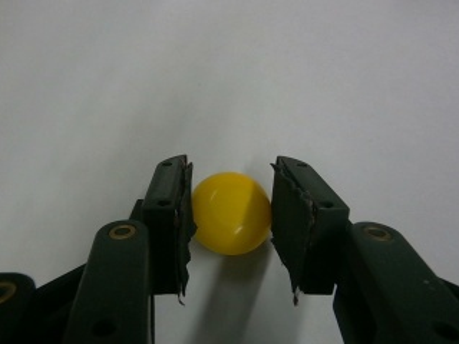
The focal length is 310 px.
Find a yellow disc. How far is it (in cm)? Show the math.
Location: (230, 204)
Endpoints: (231, 172), (231, 254)
Apparent size = 254 - 172 = 82 px
Real size ≈ 2.4 cm
Distance from the camera = focal length × real size / apparent size = 310 × 2.4 / 82 = 9.1 cm
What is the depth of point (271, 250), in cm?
11.4
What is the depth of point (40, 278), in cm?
11.3
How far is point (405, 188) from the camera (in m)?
0.121
